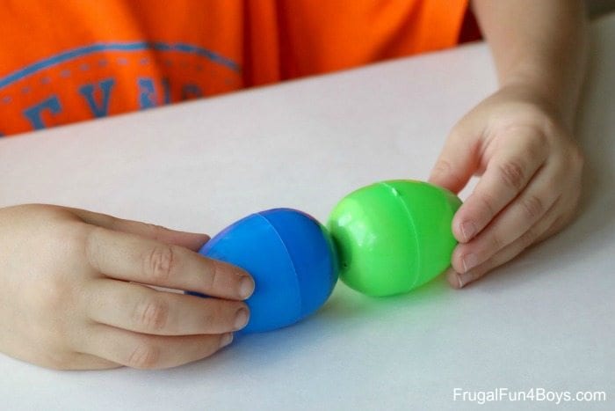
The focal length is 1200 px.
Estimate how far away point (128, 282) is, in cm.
40.0
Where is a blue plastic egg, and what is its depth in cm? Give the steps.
Position in the image: (278, 265)
Edges: (242, 219), (317, 309)
Apparent size = sqrt((317 - 242)^2 + (309 - 219)^2) = 117 px
True size: about 4.0 cm
Depth = focal length * true size / apparent size = 1200 * 4.0 / 117 = 41.0 cm
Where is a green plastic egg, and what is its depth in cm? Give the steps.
Position in the image: (393, 235)
Edges: (340, 261), (459, 203)
Apparent size = sqrt((459 - 340)^2 + (261 - 203)^2) = 132 px
True size: about 4.6 cm
Depth = focal length * true size / apparent size = 1200 * 4.6 / 132 = 41.8 cm
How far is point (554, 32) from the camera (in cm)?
54.4
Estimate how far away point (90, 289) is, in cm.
39.7
